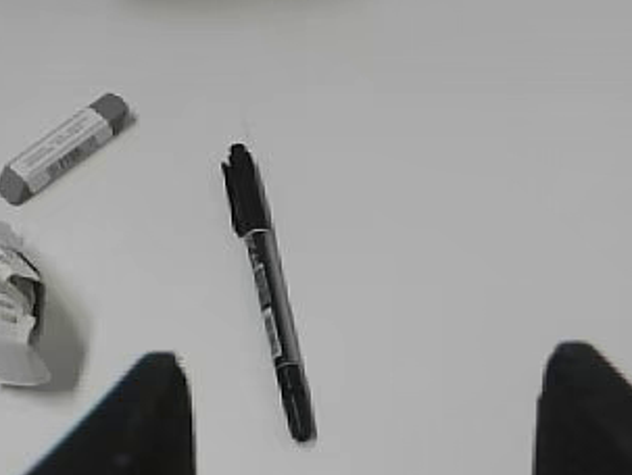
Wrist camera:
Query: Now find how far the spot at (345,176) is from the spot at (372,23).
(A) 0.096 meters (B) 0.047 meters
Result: A
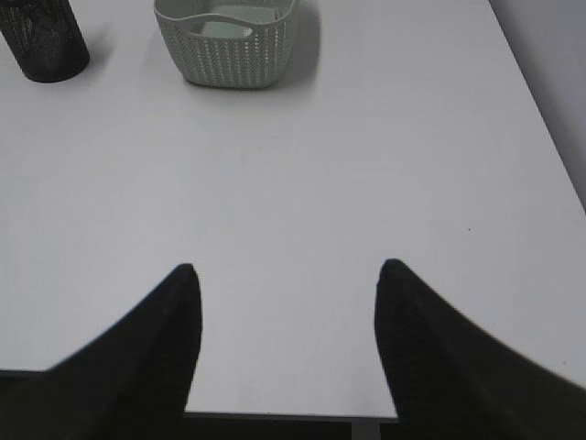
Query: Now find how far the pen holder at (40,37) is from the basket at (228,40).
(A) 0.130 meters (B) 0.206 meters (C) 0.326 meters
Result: B
